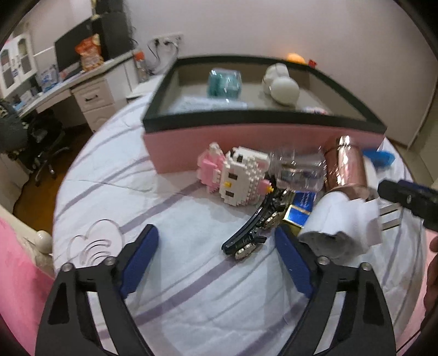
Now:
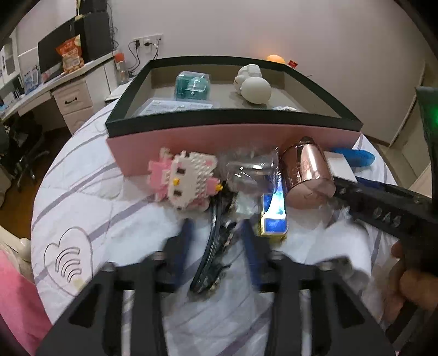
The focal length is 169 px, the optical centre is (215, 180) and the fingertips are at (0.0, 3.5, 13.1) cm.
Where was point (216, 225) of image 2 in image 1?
[254, 219]
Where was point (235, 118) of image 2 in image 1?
[274, 119]
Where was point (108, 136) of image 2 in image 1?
[143, 132]
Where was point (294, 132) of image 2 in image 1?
[328, 133]
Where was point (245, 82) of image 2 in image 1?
[275, 82]
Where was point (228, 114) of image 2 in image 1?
[270, 114]
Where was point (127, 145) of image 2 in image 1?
[163, 141]
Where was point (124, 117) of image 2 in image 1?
[160, 114]
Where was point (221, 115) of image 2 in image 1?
[261, 115]
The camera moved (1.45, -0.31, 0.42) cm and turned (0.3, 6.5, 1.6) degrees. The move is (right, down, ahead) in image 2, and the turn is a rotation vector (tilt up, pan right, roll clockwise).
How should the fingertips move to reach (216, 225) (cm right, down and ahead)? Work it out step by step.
Match in image 1: (254, 219)
Lens distortion: too large to triangulate
Estimated depth ≈ 11.2 cm
Right of the camera = (x - centre x) * depth / focal length = (216 - 215) * 11.2 / 169 = 0.1 cm
Down from the camera = (y - centre y) * depth / focal length = (225 - 180) * 11.2 / 169 = 3.0 cm
Offset = (right, down, depth) - fingertips = (0.1, 3.0, 11.2) - (0.0, 3.5, 13.1) = (0.1, -0.5, -1.9) cm
Would the fingertips close on that exact spot? yes
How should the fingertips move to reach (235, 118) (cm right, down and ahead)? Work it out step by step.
Match in image 1: (274, 119)
Lens distortion: too large to triangulate
Estimated depth ≈ 12.4 cm
Right of the camera ≈ 1.6 cm
Down from the camera ≈ -4.8 cm
Offset = (right, down, depth) - fingertips = (1.6, -4.8, 12.4) - (0.0, 3.5, 13.1) = (1.6, -8.3, -0.7) cm
Would the fingertips close on that exact spot? no
